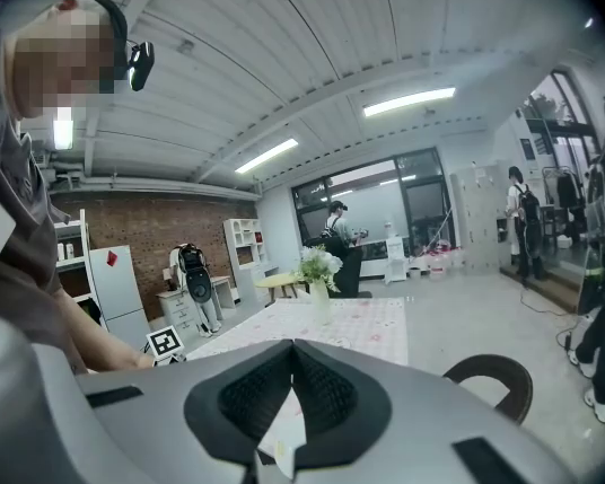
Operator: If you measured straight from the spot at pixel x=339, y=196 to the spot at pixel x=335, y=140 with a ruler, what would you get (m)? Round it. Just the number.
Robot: 1.3
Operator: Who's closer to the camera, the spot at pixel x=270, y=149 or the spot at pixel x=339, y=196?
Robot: spot at pixel x=270, y=149
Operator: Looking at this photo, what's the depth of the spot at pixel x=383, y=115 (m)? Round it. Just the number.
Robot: 2.4
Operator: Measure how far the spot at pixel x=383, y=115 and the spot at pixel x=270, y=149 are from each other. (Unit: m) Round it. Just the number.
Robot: 2.0
